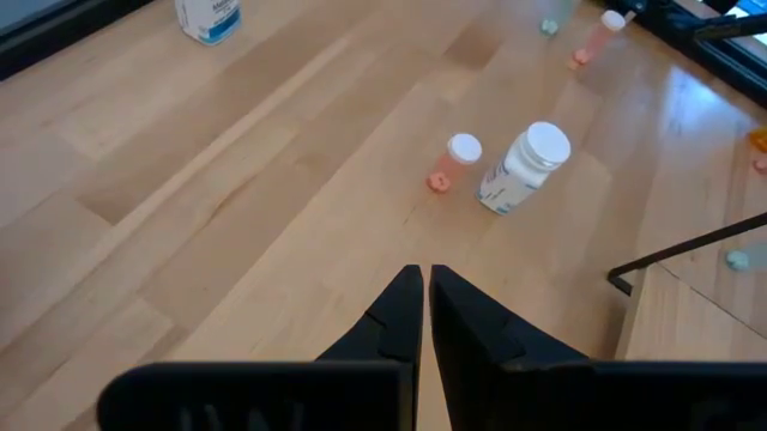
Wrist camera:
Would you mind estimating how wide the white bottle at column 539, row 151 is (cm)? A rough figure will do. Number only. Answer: 4
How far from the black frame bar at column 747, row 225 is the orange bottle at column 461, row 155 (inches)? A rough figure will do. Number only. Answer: 8
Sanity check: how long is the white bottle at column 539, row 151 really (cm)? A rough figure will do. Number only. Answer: 9
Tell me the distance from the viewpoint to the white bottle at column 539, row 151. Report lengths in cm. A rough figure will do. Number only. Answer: 30
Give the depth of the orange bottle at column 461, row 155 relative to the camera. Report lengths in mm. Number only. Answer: 305
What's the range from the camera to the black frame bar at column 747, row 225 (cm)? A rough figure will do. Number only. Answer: 27
